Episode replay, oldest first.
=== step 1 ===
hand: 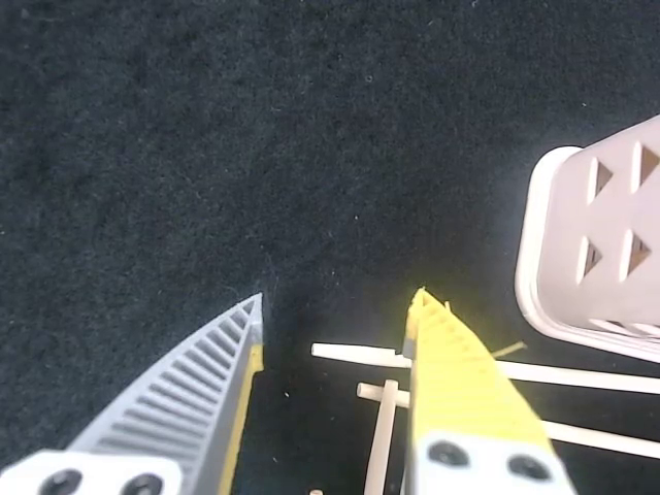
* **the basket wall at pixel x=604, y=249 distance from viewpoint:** 138 millimeters
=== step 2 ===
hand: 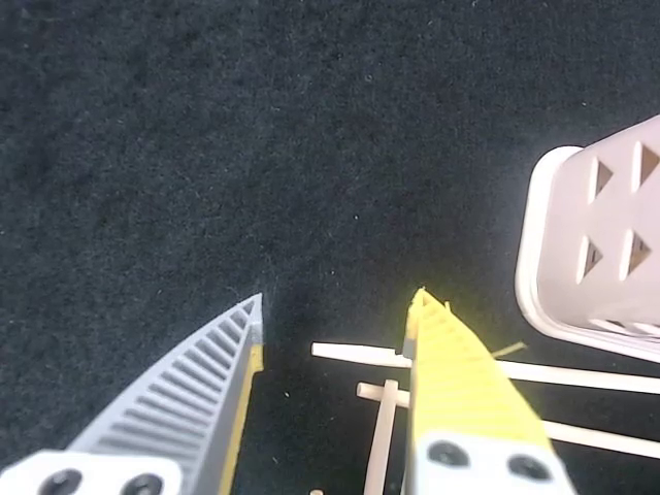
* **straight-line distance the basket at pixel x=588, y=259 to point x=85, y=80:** 167 millimeters
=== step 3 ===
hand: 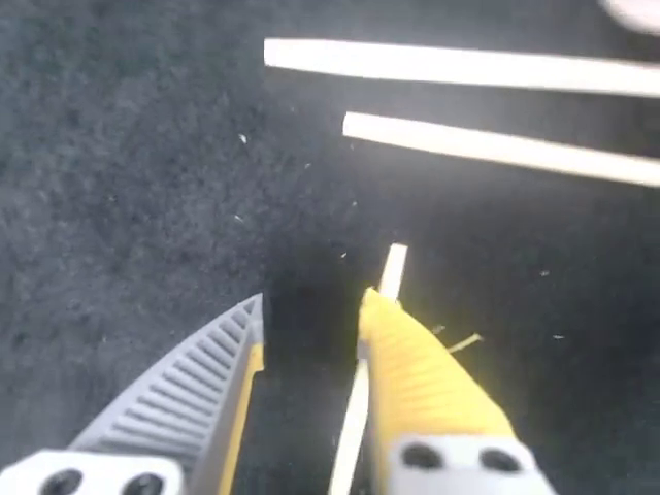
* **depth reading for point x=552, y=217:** 133 millimeters
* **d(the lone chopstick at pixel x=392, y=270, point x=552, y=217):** 47 millimeters
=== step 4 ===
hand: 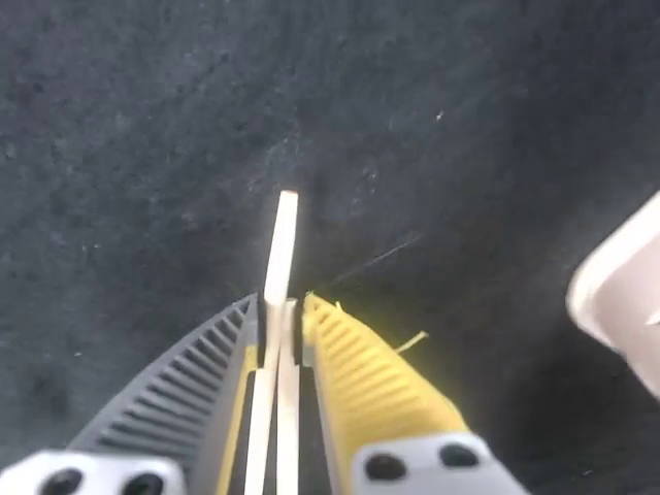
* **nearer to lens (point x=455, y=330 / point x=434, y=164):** point x=434, y=164
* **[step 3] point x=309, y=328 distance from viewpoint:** 136 millimeters
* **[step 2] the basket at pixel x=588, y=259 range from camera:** 144 millimeters
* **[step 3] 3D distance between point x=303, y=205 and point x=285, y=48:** 39 millimeters
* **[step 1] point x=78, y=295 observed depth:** 141 millimeters
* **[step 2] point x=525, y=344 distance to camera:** 168 millimeters
